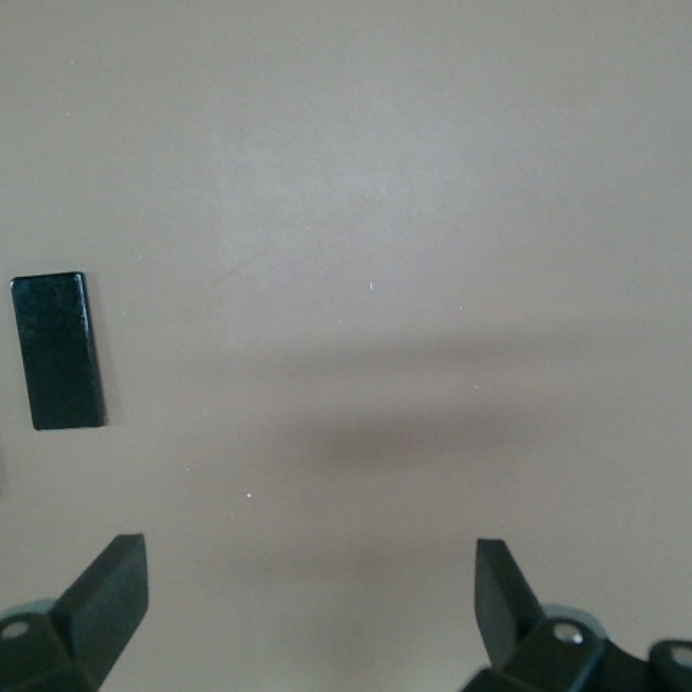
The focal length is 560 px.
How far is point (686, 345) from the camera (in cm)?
53.8
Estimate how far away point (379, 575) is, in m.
0.583
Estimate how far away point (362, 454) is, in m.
0.565
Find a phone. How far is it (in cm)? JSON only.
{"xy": [51, 302], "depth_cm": 55.1}
